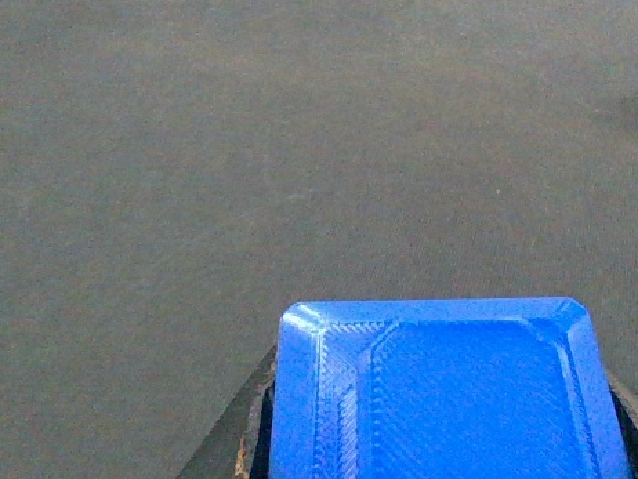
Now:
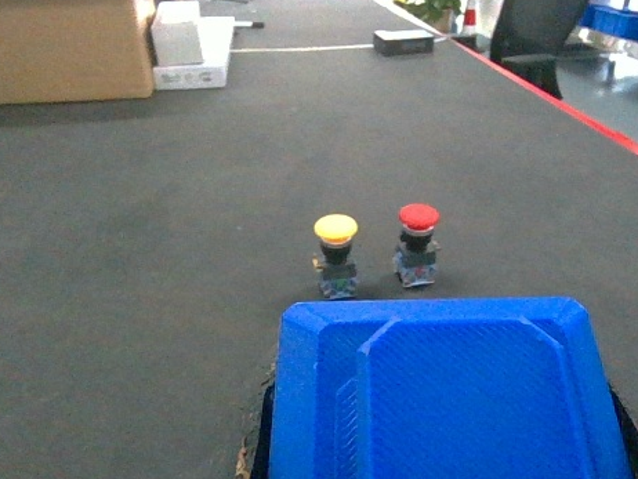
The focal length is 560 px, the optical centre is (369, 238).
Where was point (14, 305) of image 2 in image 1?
[233, 56]
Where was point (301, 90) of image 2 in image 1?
out of view
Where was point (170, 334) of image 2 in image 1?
[463, 127]
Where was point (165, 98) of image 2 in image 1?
out of view
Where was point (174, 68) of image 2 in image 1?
out of view
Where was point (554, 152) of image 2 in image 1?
out of view
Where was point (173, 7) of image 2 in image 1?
out of view
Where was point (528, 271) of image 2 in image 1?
out of view
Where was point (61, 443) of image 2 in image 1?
[332, 270]
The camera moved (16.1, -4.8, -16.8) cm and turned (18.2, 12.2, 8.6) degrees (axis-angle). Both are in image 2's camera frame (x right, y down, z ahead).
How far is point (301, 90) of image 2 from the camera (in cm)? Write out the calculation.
In image 1: out of view, so can't triangulate
Estimated depth ≈ 114.0 cm
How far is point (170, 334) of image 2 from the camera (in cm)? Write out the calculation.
In image 1: (463, 127)
Lens distortion: small
With the camera's turn undone = (463, 127) rotated by (-18.2, -12.2, -8.6) degrees = (338, 303)
Parallax in x = 338 - 170 = 168 px
Pixels from centre = 338 - 369 = -31 px
Depth = (focal length · move right - pixels from centre · move ahead) / parallax = (560 · 16.1 - (-31) · (-16.8)) / 168 = (9016 - 520.8) / 168 = 8495.2 / 168 = 50.6 cm
